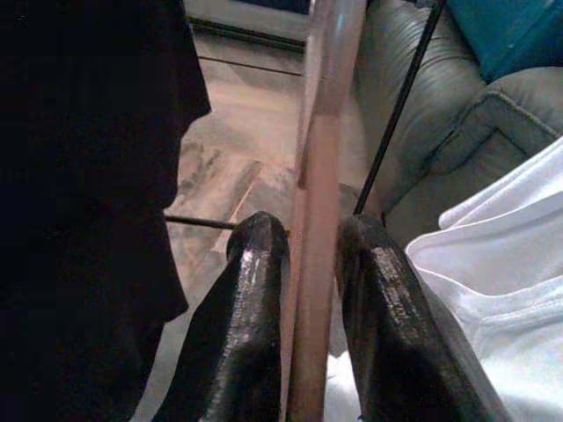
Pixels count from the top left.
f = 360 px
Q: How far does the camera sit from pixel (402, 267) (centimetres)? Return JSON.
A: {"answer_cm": 7}
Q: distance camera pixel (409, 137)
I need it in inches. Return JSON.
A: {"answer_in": 25}
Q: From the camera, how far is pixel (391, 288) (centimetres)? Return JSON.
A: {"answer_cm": 6}
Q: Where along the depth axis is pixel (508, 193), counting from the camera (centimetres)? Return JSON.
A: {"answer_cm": 28}
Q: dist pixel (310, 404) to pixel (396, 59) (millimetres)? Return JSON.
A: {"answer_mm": 809}
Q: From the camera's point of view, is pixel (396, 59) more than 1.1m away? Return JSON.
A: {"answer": false}
